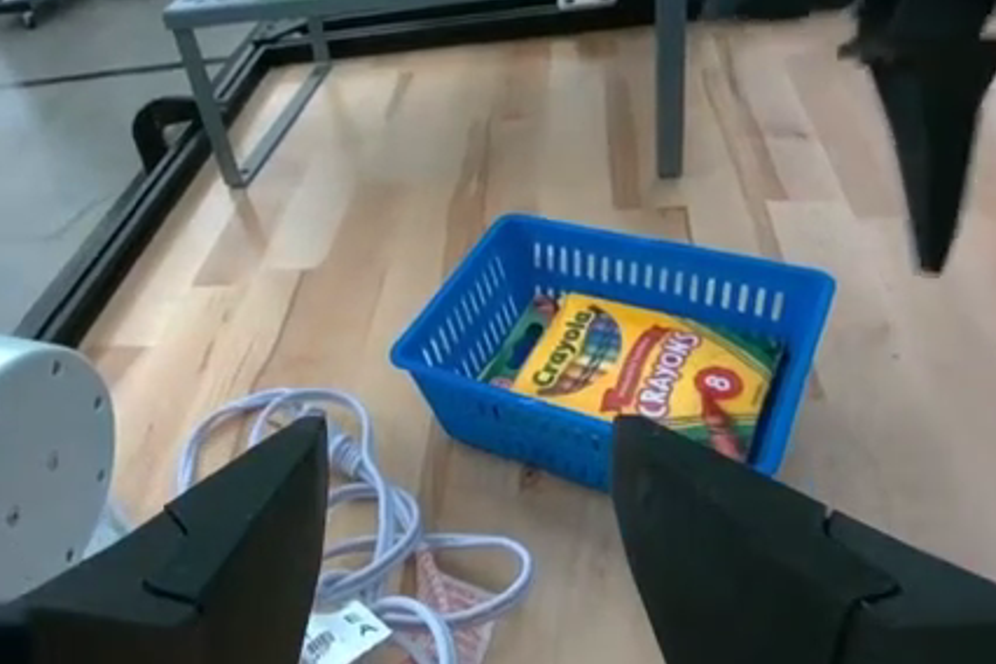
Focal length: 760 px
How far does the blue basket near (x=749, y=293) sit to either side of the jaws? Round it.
0.14 metres right

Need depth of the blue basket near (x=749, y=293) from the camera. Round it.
0.32 metres

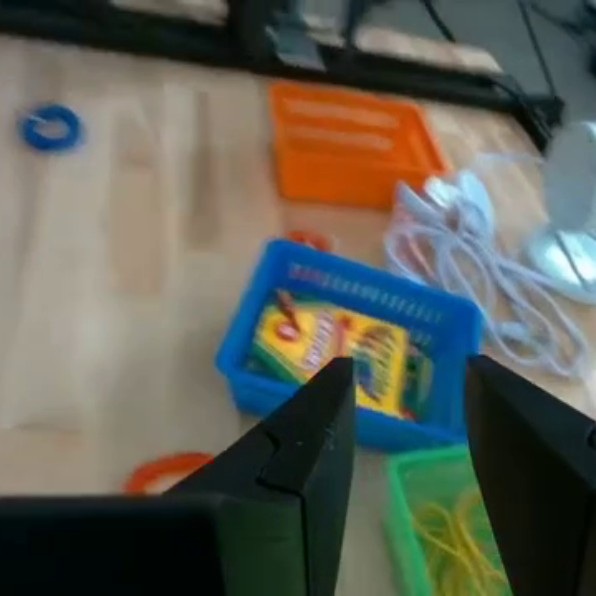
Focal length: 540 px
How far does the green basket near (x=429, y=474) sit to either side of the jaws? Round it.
0.02 metres right

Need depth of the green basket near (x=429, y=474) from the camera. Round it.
0.30 metres

